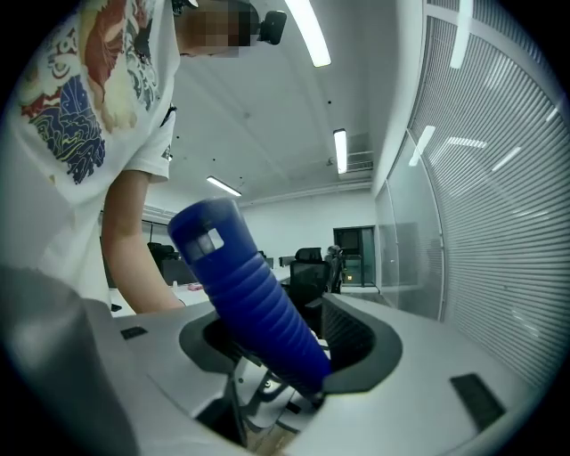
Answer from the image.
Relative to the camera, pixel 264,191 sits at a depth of 5059 mm.
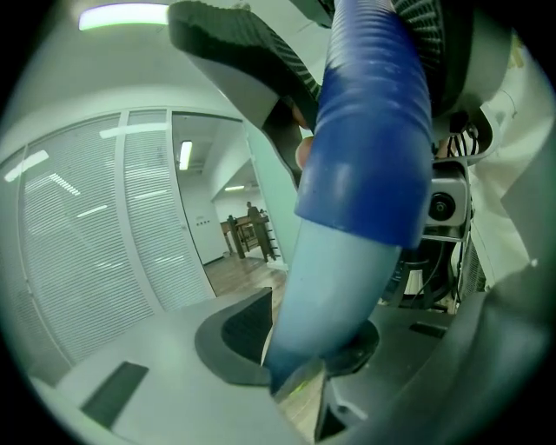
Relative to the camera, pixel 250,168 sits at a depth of 3174 mm.
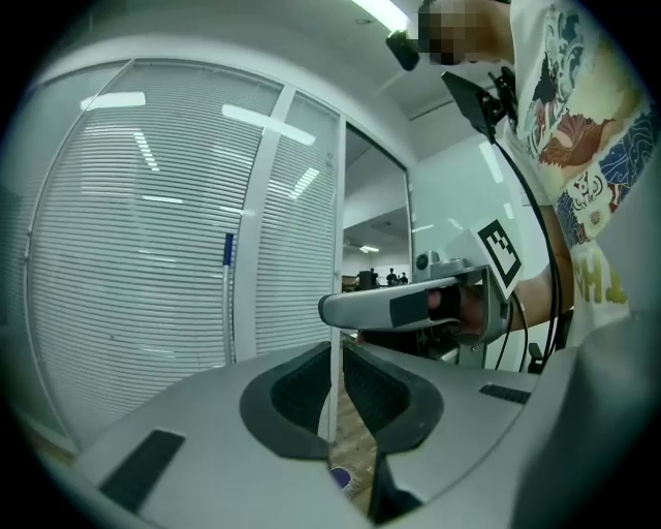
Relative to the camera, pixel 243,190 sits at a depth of 612 mm.
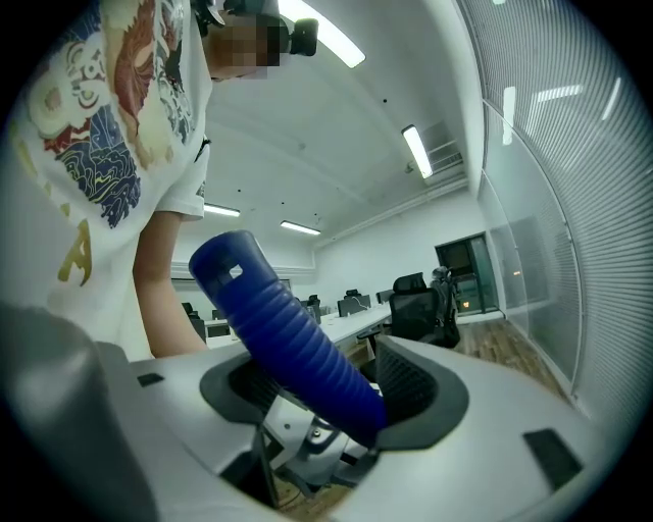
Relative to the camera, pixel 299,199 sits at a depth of 3715 mm.
